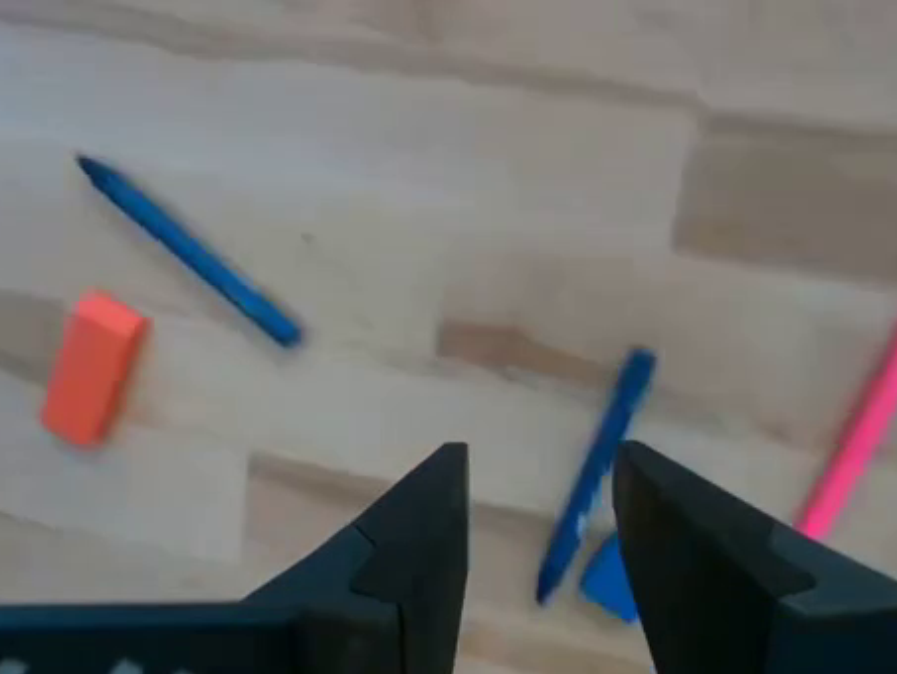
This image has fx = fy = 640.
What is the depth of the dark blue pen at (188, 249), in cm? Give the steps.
Physical size ≈ 9.1 cm
Endpoints: (78, 156), (298, 342)
Apparent size = √((298 - 78)² + (342 - 156)²) = 288 px
Distance from the camera = focal length · physical size / apparent size = 640 · 9.1 / 288 = 20.2 cm
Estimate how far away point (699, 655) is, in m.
0.073
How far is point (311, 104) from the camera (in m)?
0.191
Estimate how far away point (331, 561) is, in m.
0.066
